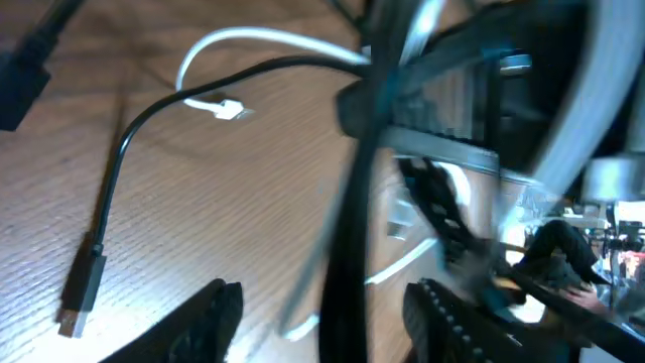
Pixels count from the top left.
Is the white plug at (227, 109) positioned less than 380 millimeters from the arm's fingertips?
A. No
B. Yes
B
